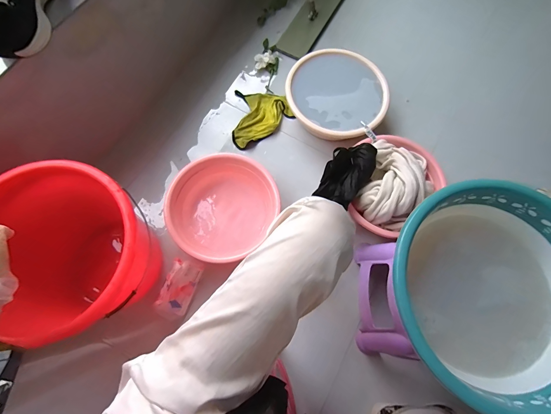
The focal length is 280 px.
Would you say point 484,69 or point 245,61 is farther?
point 484,69

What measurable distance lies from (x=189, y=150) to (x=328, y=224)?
1.246 metres

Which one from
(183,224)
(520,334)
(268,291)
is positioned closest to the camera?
(268,291)

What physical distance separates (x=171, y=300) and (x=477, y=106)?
6.093 feet

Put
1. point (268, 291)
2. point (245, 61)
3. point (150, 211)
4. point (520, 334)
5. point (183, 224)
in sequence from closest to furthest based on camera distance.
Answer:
point (268, 291)
point (520, 334)
point (183, 224)
point (150, 211)
point (245, 61)

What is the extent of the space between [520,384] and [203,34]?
135.5cm

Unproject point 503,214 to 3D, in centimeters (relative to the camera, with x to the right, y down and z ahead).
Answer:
(45.2, 1.4, 56.2)

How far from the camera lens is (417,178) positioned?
29.34 inches

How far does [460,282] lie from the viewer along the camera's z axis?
555 millimetres

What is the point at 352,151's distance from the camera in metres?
0.795

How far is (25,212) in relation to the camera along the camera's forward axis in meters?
0.626

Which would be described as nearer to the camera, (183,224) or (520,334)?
(520,334)

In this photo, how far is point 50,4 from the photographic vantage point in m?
0.637

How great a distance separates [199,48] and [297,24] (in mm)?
394

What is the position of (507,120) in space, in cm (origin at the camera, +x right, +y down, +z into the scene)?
(128.1, -47.8, 156.4)

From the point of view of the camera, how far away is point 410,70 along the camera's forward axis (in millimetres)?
1685

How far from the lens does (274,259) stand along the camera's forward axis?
0.371 meters

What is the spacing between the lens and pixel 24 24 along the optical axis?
56.5 centimetres

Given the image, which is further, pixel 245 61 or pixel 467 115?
pixel 467 115

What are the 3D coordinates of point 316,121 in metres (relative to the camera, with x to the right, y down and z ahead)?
(0.126, -0.266, 0.881)

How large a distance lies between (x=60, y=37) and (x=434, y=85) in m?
1.780

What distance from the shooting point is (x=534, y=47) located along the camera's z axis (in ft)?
4.635

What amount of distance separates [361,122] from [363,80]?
0.163 meters
